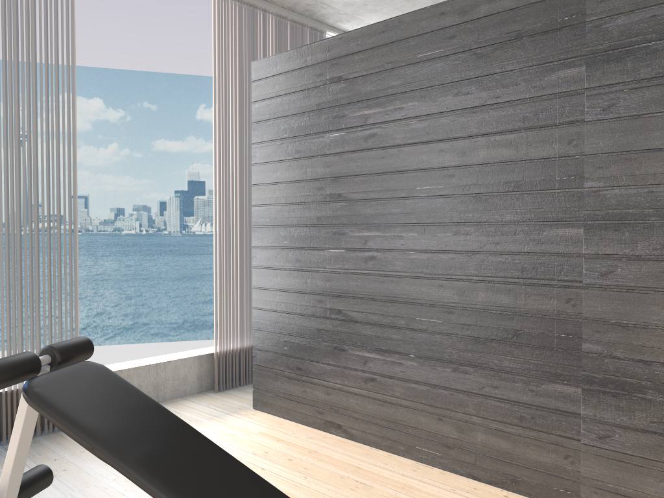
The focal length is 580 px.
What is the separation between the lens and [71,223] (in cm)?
320

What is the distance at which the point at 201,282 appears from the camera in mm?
32098

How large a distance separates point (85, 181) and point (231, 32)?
28984 mm

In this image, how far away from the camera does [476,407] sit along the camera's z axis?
2533 mm

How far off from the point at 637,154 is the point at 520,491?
4.69ft

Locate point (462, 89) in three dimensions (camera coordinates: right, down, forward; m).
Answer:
(0.58, -0.71, 2.55)

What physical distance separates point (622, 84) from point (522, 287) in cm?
85

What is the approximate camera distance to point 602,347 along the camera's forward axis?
2170mm

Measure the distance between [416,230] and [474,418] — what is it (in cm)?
89

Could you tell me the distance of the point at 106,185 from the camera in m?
30.5

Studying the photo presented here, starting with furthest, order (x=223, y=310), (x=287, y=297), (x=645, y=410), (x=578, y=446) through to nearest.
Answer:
(x=223, y=310) → (x=287, y=297) → (x=578, y=446) → (x=645, y=410)

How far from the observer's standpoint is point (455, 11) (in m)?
2.56

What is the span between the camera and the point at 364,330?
296 centimetres

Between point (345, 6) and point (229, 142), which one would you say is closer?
point (229, 142)

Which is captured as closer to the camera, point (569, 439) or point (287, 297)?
point (569, 439)

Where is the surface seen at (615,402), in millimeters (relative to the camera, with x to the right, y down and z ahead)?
(1056, 571, 2141)

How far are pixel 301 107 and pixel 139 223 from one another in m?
29.6

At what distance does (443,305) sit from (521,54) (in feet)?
3.69

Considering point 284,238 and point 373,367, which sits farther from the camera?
point 284,238

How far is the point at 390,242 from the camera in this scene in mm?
2833

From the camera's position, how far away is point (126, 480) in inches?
100

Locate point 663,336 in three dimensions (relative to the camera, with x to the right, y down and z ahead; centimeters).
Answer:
(117, 31, 203)

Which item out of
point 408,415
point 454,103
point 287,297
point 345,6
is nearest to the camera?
point 454,103
